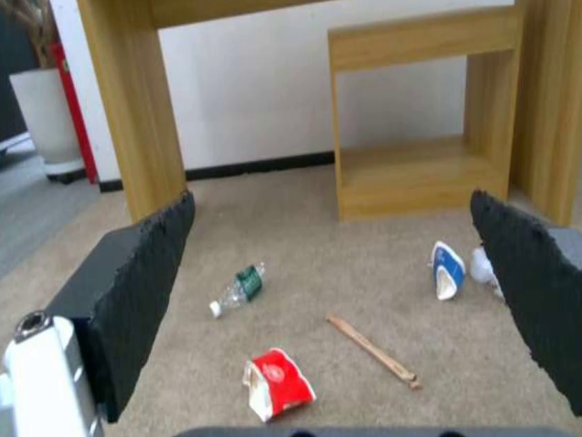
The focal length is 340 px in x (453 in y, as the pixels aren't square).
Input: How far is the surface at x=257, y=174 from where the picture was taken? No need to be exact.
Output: 1.68 m, roughly.
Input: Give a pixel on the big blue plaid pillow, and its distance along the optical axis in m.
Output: The camera can't see the big blue plaid pillow from here.
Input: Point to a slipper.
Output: There isn't a slipper in this view.
